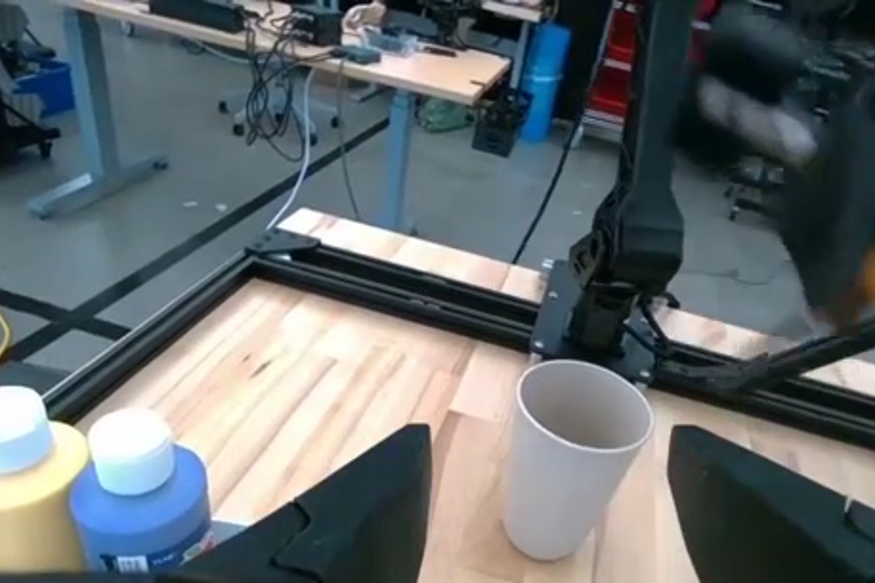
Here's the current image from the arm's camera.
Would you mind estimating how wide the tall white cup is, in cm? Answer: 7.1 centimeters
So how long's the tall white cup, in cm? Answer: 12.5 centimeters
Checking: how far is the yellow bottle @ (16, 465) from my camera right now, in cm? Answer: 23.3 centimeters
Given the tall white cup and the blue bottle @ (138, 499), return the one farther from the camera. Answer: the tall white cup
